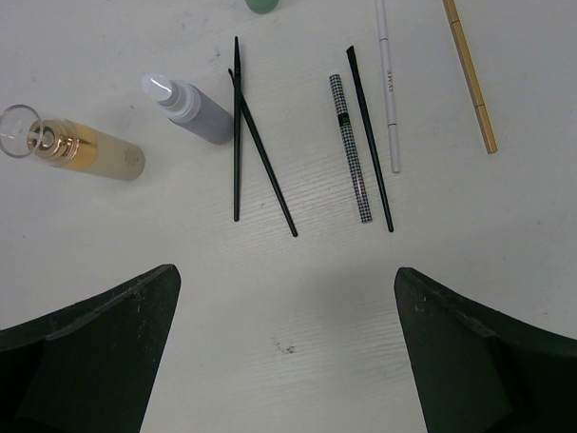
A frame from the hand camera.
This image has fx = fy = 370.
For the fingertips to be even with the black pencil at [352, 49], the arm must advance 0.241 m.
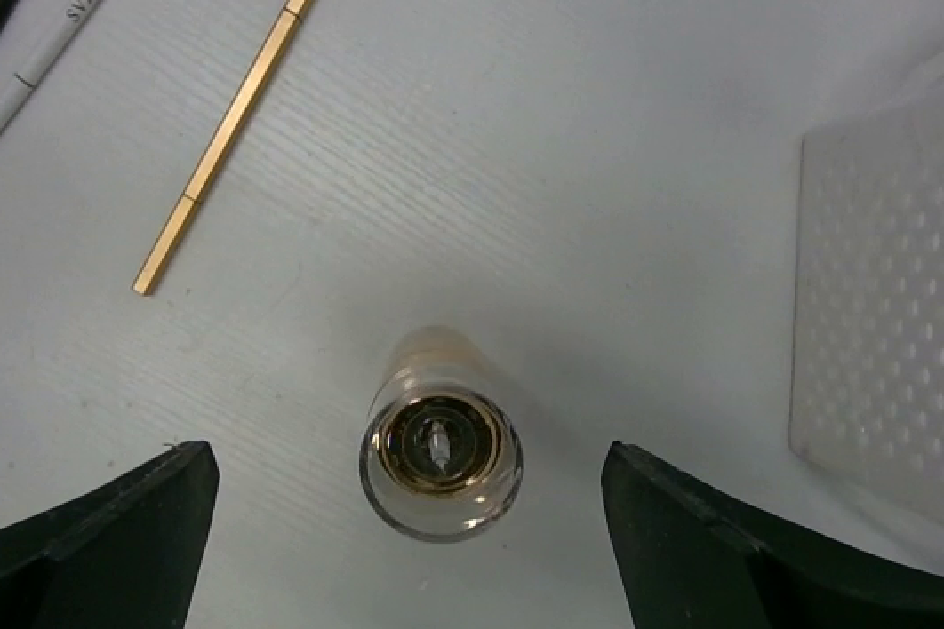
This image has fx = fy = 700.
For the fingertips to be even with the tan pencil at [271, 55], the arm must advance 0.155 m.
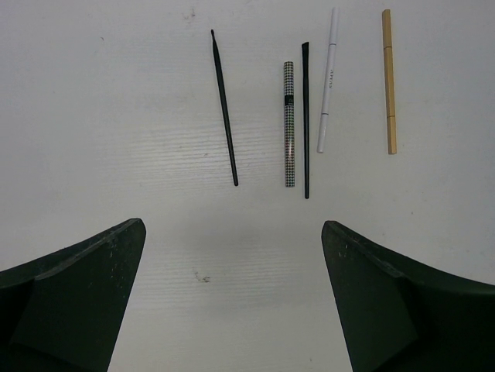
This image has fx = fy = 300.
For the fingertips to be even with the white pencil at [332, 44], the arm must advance 0.236 m.
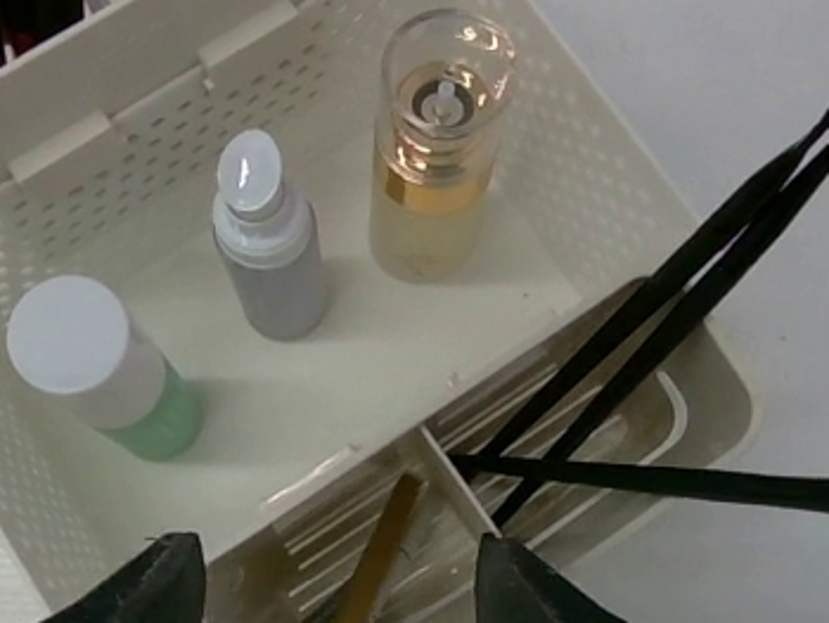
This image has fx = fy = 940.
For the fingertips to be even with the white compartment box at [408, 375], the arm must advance 0.154 m.
